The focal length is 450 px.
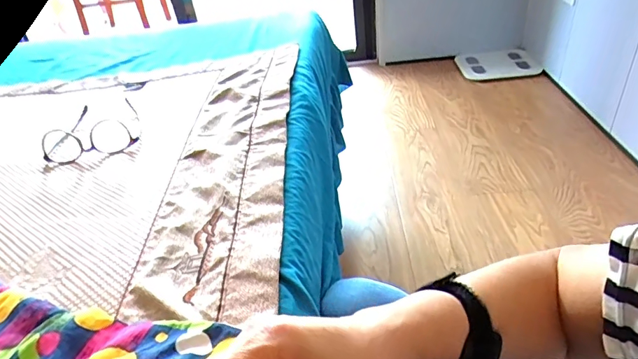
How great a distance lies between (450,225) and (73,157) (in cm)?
98.6

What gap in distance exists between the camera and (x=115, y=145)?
0.653m

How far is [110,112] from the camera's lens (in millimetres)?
744

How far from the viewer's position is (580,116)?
5.735 feet

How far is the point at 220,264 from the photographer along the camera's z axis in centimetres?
42.1

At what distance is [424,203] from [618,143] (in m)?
0.902

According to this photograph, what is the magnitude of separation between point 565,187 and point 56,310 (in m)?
1.439

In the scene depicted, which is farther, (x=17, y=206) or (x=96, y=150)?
(x=96, y=150)

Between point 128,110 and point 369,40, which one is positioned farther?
point 369,40

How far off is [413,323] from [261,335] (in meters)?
0.099

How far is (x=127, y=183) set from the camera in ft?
1.934

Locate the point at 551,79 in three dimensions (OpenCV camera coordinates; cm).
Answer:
(110.0, -47.3, 210.7)

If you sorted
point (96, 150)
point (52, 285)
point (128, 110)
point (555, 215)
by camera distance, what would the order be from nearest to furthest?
point (52, 285)
point (96, 150)
point (128, 110)
point (555, 215)

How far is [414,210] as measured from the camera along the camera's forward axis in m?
1.326

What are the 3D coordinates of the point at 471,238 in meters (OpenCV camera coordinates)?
(0.427, 0.164, 1.243)

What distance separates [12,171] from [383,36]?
180.1cm

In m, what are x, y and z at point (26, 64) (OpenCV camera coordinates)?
(-0.678, -0.266, 1.045)

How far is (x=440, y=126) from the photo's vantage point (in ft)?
5.752

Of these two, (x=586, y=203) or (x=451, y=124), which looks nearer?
(x=586, y=203)

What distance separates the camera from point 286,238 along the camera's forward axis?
447mm

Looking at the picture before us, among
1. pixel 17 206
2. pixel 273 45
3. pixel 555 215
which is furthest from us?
pixel 555 215

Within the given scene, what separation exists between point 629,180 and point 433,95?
0.805m

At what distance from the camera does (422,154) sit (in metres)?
1.586
